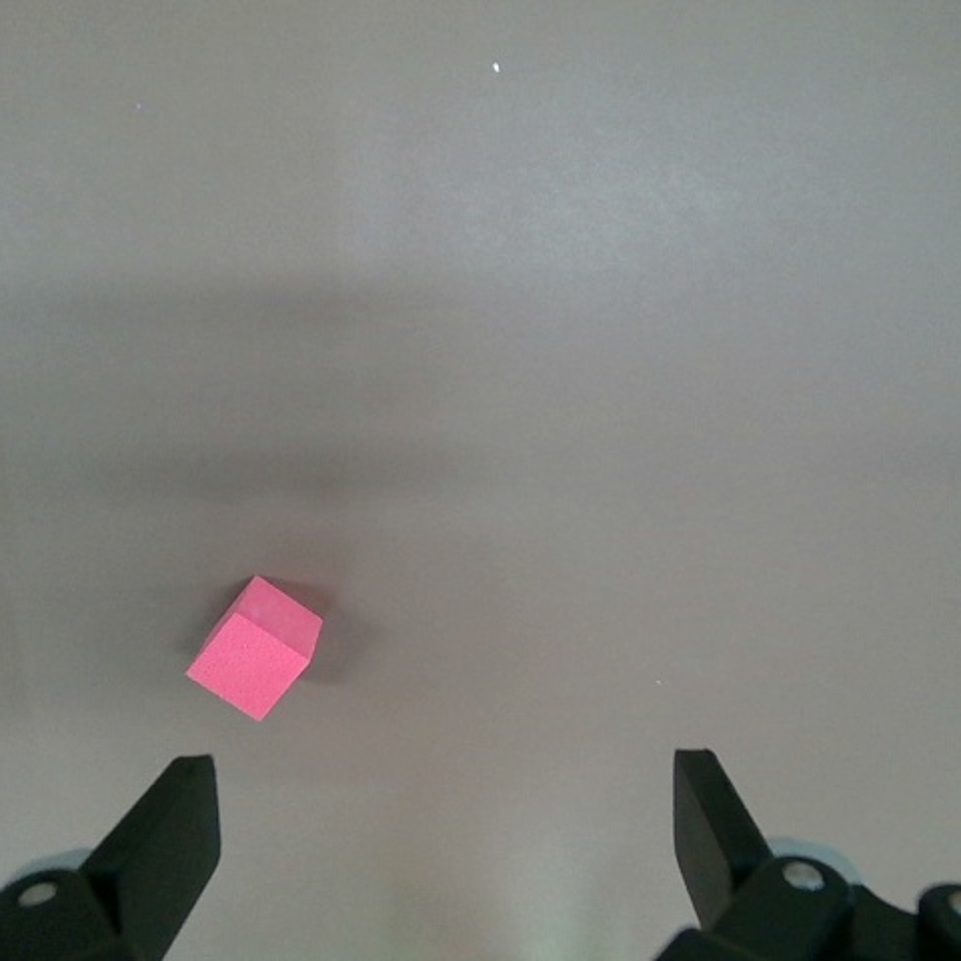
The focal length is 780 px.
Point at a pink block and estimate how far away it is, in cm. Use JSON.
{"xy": [259, 649], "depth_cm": 51.4}
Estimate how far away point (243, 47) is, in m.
0.464
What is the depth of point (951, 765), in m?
0.649
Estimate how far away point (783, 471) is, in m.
0.564
